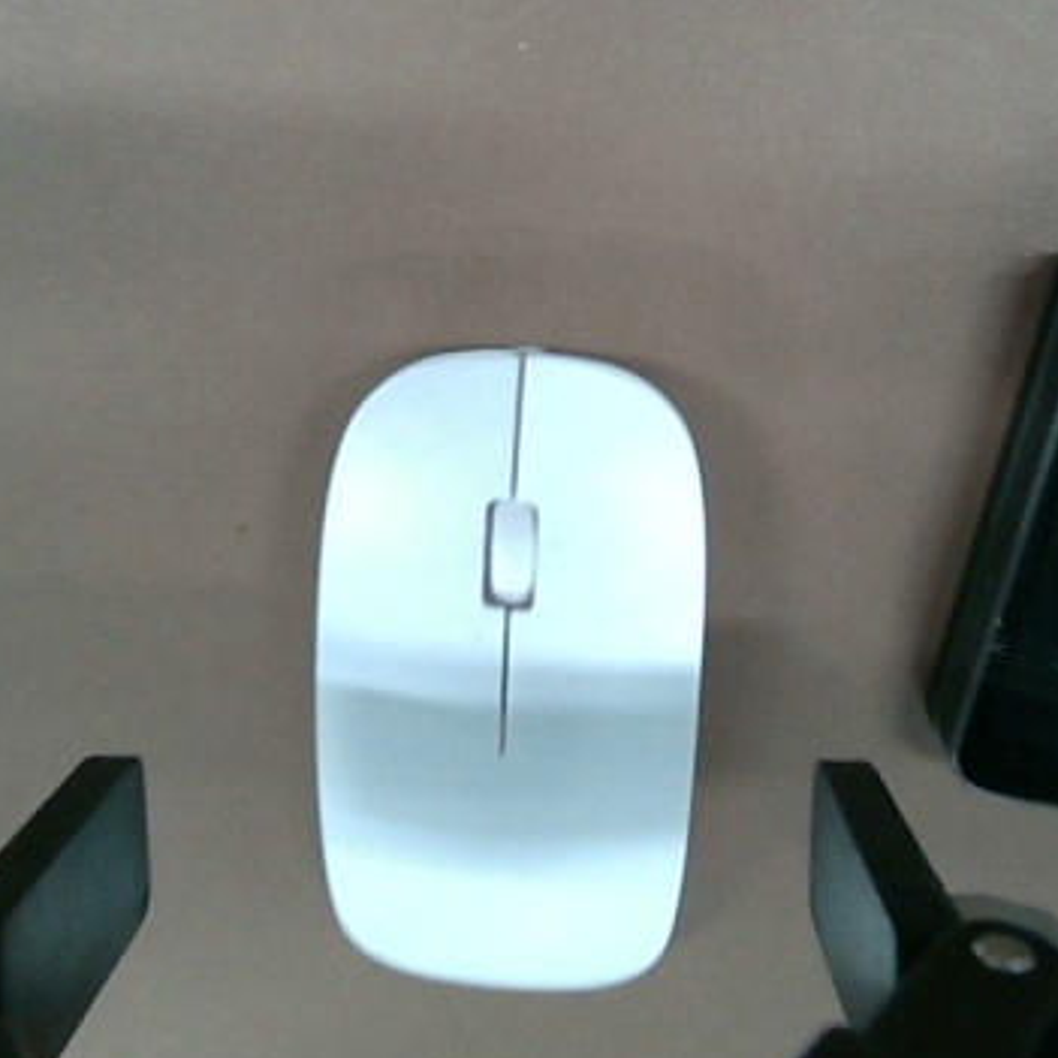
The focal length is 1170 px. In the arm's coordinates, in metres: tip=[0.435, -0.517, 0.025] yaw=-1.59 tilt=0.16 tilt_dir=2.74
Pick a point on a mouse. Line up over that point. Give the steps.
Mouse: at (513, 586)
Spot straight below the gripper: (484, 802)
Offset right in the picture ~ 0.005 m
Offset up in the picture ~ 0.035 m
Picture right, in the arm's axes = (cos(yaw), sin(yaw)) = (cos(-1.59), sin(-1.59)) = (-0.019, -1.000)
Picture up, in the arm's axes = (-sin(yaw), cos(yaw)) = (1.000, -0.019)
Move = offset right * picture right + offset up * picture up = 0.005 * (-0.019, -1.000) + 0.035 * (1.000, -0.019) = (0.035, -0.006) m
Goal = tip + move = (0.435, -0.517) + (0.035, -0.006) = (0.470, -0.523) m
Length of the move = sqrt(0.035**2 + (-0.006)**2) = 0.036 m
Lined up before the move (within 0.02 m)? 0.036 >= 0.02, so no
